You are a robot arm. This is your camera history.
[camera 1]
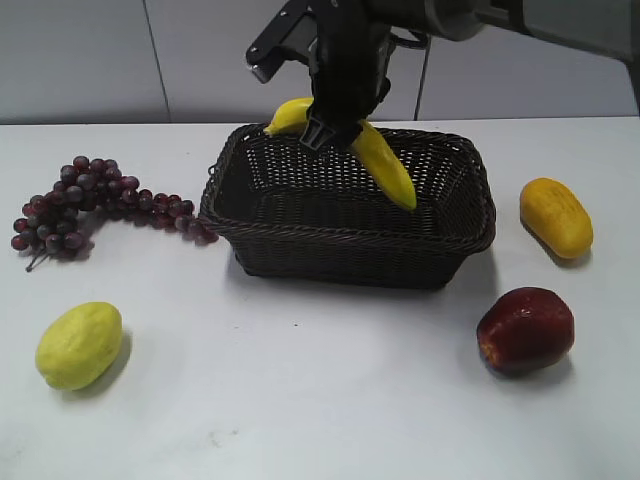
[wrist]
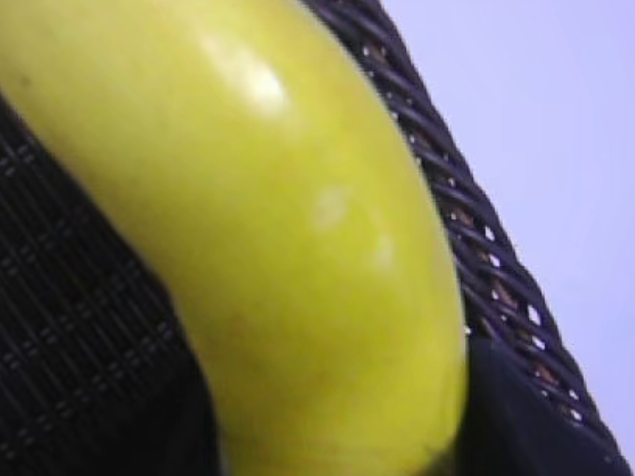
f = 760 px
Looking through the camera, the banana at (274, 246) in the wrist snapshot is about 78 mm away.
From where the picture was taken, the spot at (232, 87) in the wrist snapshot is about 73 mm away.
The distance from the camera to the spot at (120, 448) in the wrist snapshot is 89 mm.
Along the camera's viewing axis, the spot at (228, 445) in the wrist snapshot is 96 mm out.
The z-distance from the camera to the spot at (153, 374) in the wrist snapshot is 219 mm.
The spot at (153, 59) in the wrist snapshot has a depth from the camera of 72 mm.
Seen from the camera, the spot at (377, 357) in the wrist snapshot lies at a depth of 86 mm.
